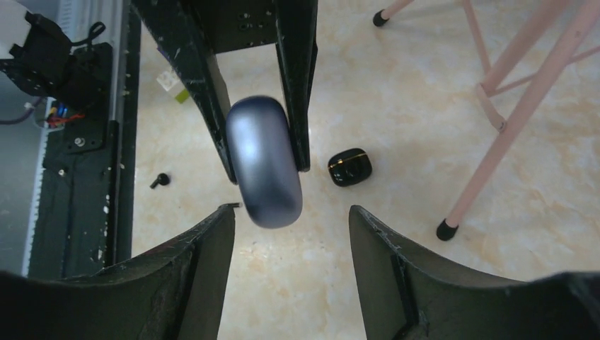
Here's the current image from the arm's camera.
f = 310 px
Less than 15 cm between the lens and the surface at (417, 246)? Write 1 for yes and 0 for no.
Answer: 1
depth of the surface at (376, 204)
Answer: 39.0 cm.
Which is closer to the camera if you compare the surface at (453, 234) and the surface at (376, 120)?
Answer: The surface at (453, 234).
